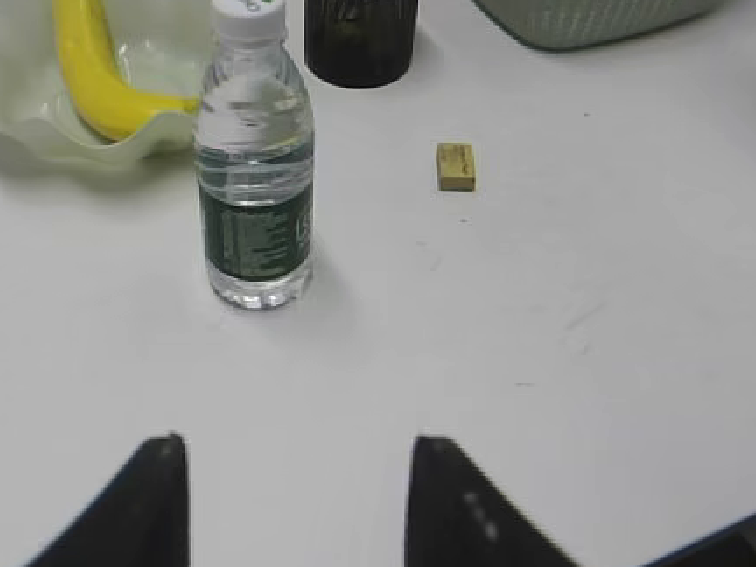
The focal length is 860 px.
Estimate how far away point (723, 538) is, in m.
0.38
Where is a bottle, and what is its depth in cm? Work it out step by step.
Location: (256, 161)
Endpoints: (195, 145), (314, 145)
Size in the image = 314 - 195 = 119 px
Real size ~ 5.4 cm
Distance = focal length * real size / size in the image = 860 * 5.4 / 119 = 39.0 cm
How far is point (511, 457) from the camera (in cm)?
39.7
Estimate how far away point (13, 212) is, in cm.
51.4
